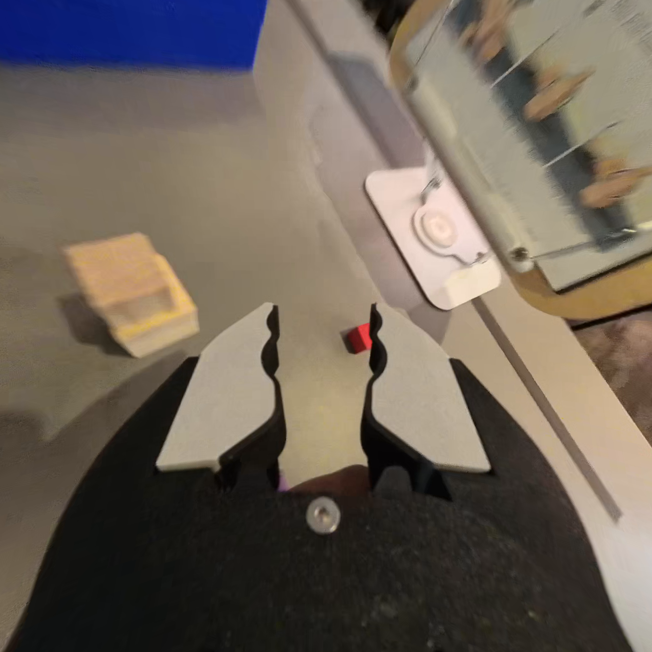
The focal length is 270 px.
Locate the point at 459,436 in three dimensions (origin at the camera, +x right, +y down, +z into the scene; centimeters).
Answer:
(3.3, 2.7, 6.7)

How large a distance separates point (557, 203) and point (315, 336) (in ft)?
0.790

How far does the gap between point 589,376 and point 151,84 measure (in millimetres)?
725

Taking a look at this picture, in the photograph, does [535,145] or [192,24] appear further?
[192,24]

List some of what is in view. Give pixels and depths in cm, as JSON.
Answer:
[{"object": "red cube", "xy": [357, 338], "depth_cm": 28.4}]

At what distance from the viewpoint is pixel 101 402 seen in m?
0.204

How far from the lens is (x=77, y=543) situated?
0.048 metres

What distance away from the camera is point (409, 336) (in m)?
0.102

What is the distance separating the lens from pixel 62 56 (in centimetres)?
27.3

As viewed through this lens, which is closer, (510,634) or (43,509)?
(510,634)

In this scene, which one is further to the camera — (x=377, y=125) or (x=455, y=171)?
(x=377, y=125)

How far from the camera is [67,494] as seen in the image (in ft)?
0.594

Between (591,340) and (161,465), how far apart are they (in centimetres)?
248.0

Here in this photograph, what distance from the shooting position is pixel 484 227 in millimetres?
254

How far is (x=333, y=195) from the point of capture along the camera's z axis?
36.3cm

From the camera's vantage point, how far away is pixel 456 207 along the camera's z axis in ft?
1.473

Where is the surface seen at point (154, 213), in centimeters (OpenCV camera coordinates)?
(-16.7, -11.0, 26.6)

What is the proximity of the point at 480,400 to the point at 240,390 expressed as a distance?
0.068 metres
